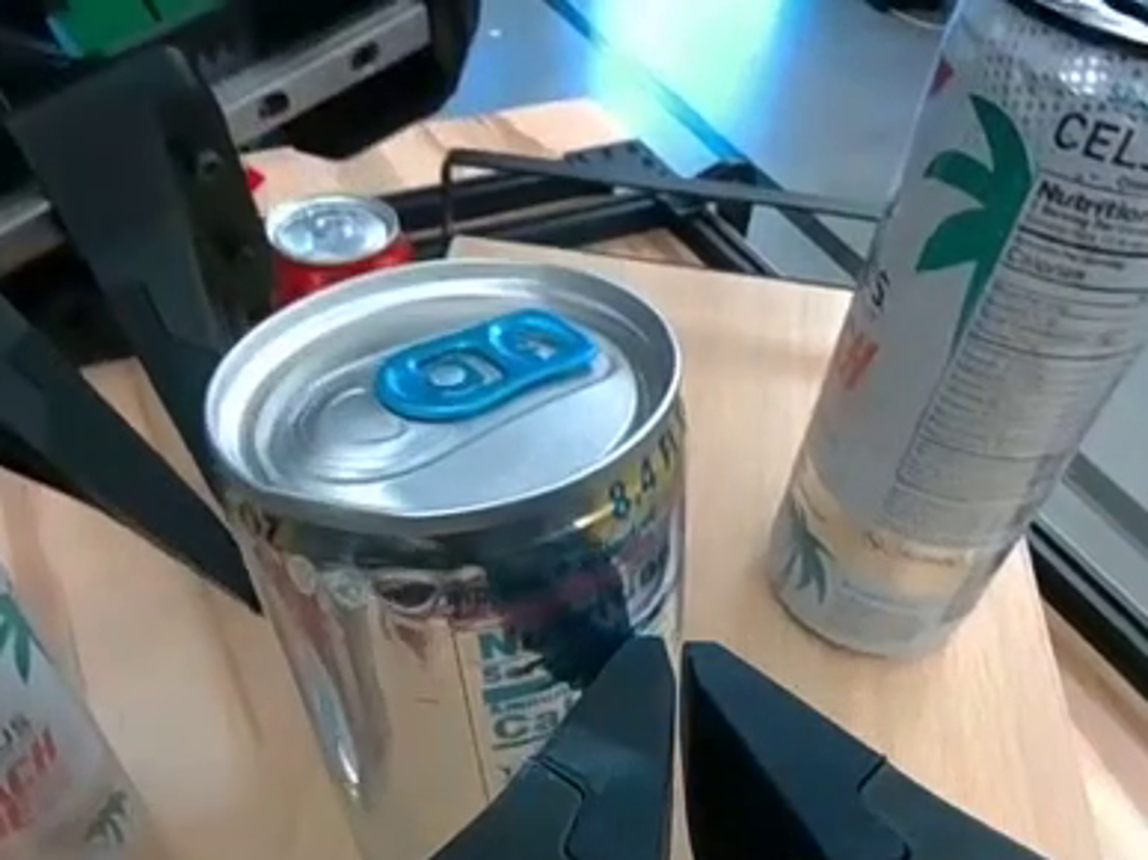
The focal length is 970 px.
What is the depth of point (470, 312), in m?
0.125
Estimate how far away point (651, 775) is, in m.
0.073
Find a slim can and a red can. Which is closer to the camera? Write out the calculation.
Slim can: at (1110, 105), depth ≈ 14.1 cm
Red can: at (339, 238), depth ≈ 39.6 cm
Depths: 14.1 < 39.6
Closer: slim can
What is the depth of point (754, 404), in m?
0.313
